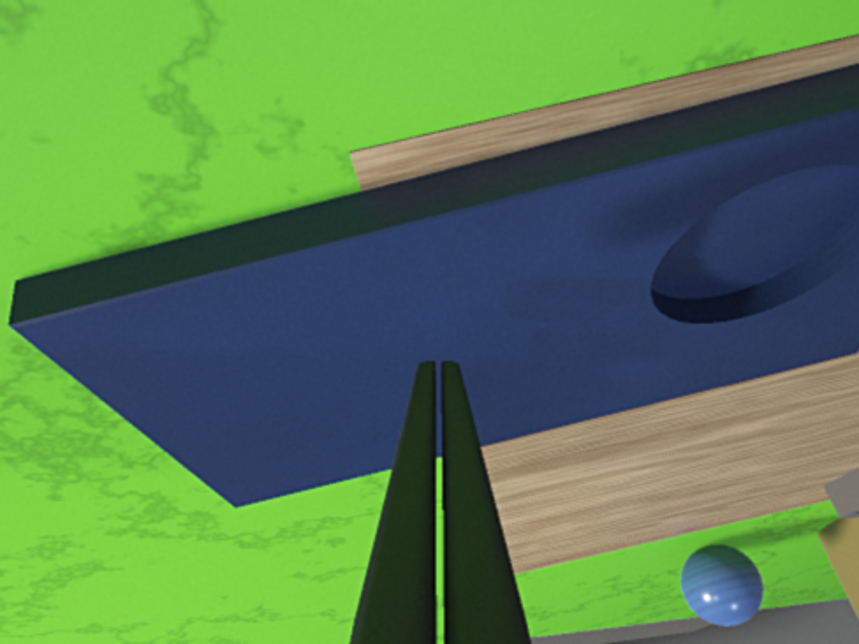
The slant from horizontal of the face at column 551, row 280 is 0 deg.
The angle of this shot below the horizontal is 34 deg.
